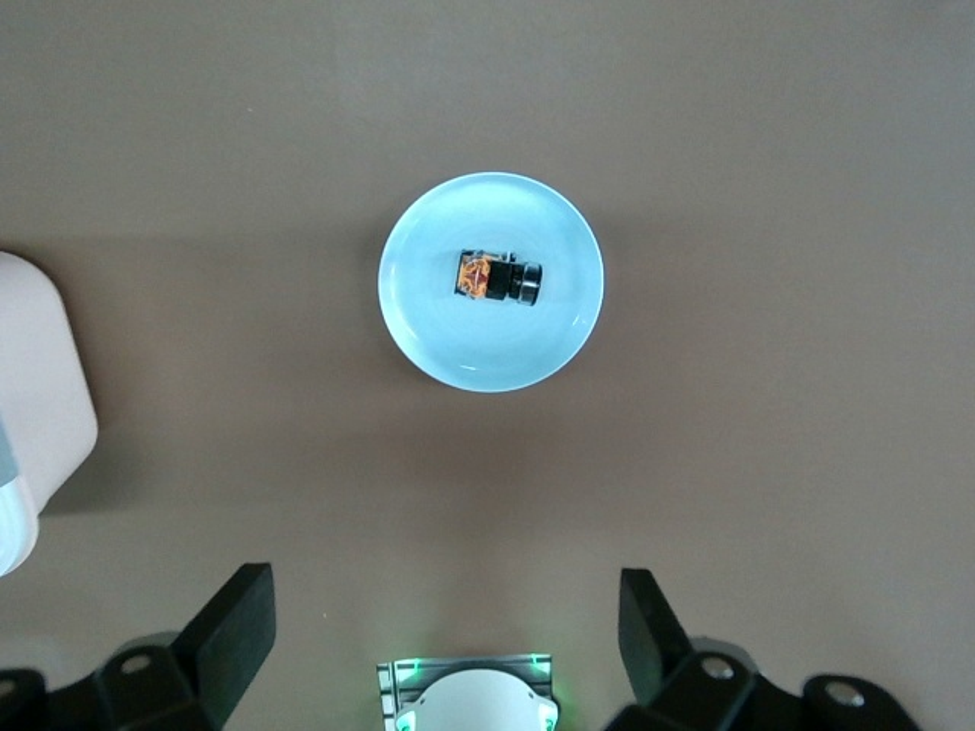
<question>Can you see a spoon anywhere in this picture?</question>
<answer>No, there isn't one.</answer>
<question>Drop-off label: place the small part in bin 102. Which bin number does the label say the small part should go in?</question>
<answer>The label says it should go in bin 102.</answer>
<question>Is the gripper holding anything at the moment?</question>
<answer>No, its black jaws are open and there is nothing between them.</answer>
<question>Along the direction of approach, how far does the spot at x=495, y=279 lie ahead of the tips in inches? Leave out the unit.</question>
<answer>12.6</answer>
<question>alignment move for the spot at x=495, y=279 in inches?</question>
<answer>0.7 right, 3.7 up</answer>
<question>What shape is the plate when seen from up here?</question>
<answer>The plate is round.</answer>
